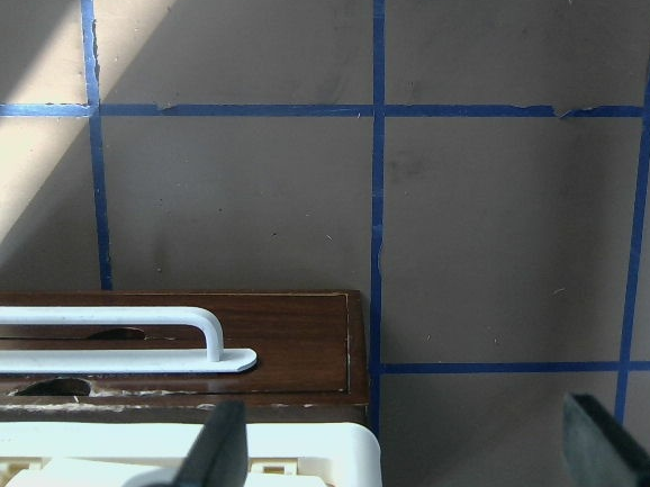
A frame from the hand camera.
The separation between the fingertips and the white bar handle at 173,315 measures 0.209 m.
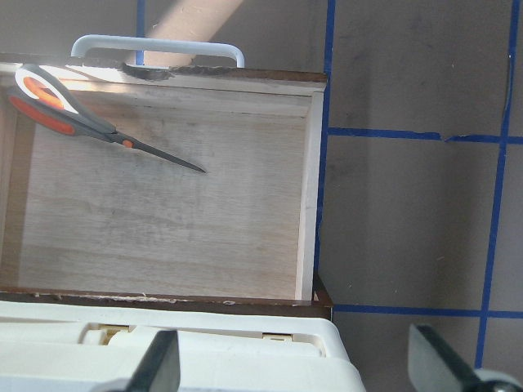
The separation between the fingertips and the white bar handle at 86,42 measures 0.337 m.
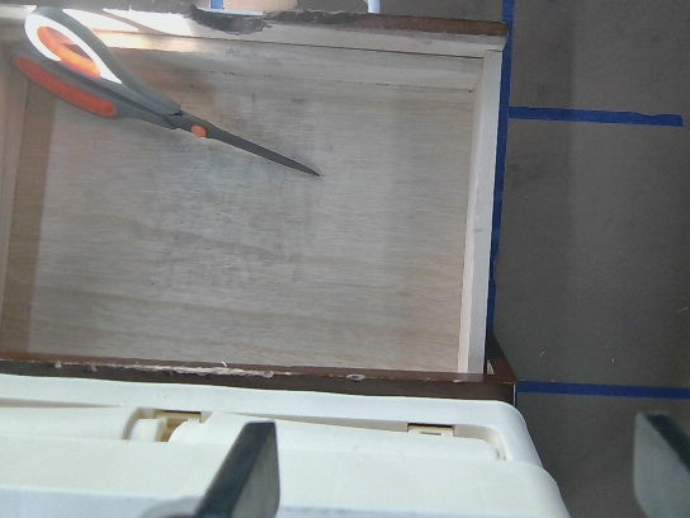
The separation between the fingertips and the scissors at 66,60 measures 0.320 m.
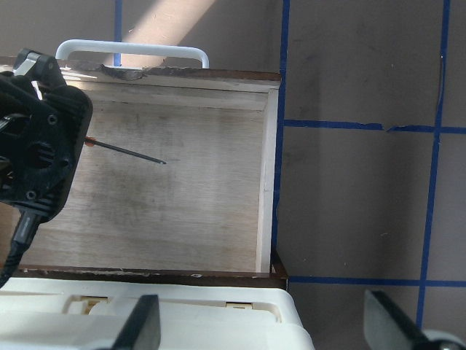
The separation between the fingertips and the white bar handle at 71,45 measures 0.338 m.
